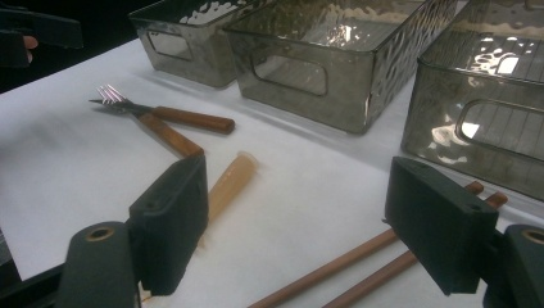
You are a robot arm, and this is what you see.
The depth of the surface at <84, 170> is 10.3 inches.
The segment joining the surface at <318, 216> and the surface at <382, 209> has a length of 1.7 inches.
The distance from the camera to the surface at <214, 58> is 12.1 inches.
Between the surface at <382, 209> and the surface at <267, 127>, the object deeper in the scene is the surface at <267, 127>.
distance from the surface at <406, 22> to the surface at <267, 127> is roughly 5.7 inches
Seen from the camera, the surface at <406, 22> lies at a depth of 8.6 inches.
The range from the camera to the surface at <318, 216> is 7.5 inches.
